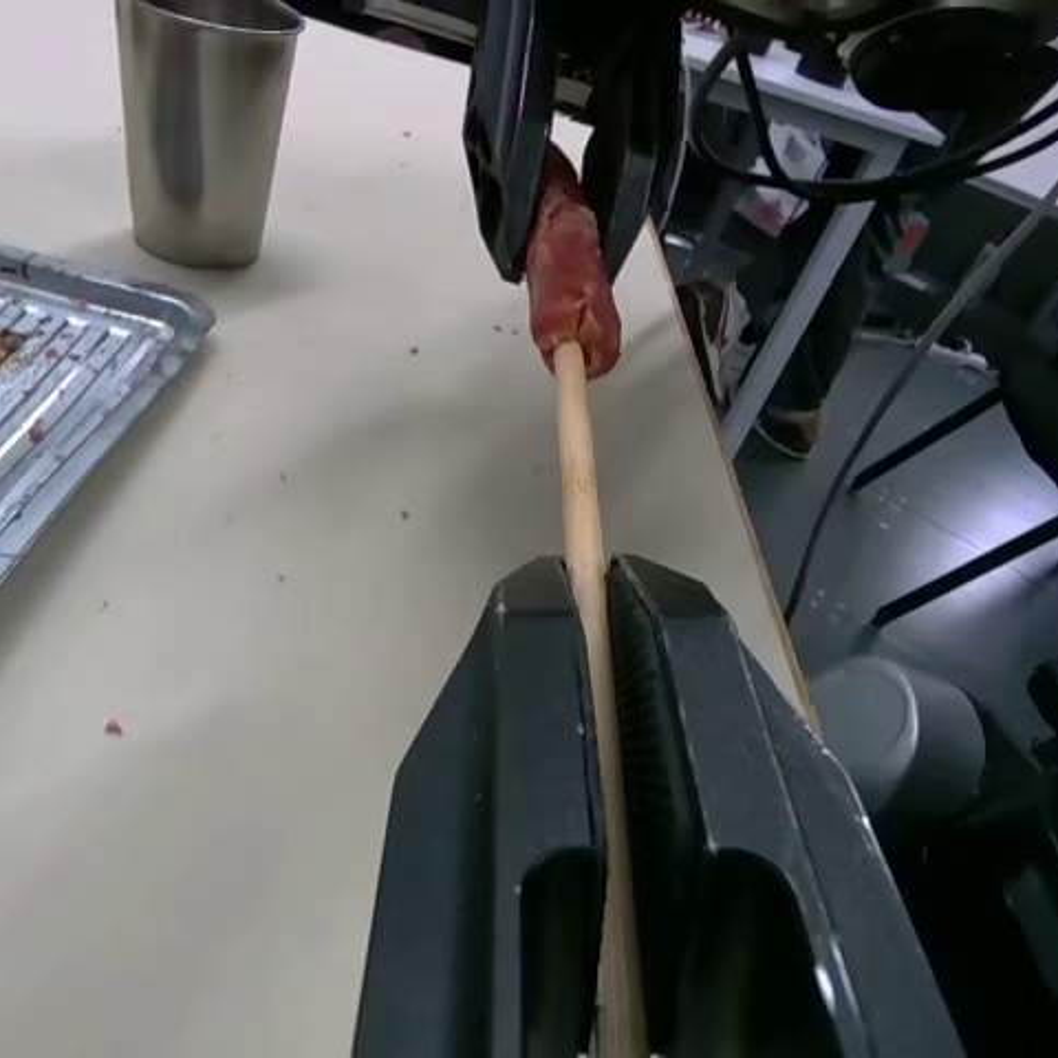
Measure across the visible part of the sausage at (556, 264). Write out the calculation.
True span ≈ 1.4 cm
Edge pixels: (526, 272), (601, 253)
Span in the image = √((601 − 526)² + (272 − 253)²) = 77 px
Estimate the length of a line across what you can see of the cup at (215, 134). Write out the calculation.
True span ≈ 5.0 cm
Edge pixels: (126, 134), (278, 134)
Span in the image = 278 − 126 = 152 px
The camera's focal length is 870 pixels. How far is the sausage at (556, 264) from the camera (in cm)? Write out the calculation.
Depth = focal length × true span ÷ span in the image = 870 × 1.4 ÷ 77 = 15.8 cm
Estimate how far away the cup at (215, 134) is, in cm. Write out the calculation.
Depth = focal length × true span ÷ span in the image = 870 × 5.0 ÷ 152 = 28.6 cm
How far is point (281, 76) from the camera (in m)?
0.290
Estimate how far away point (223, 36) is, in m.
0.266
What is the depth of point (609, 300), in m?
0.154
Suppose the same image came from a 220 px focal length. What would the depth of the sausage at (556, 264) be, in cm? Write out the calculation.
Depth = focal length × true span ÷ span in the image = 220 × 1.4 ÷ 77 = 4.0 cm
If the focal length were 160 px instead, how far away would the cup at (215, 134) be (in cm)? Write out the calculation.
Depth = focal length × true span ÷ span in the image = 160 × 5.0 ÷ 152 = 5.3 cm
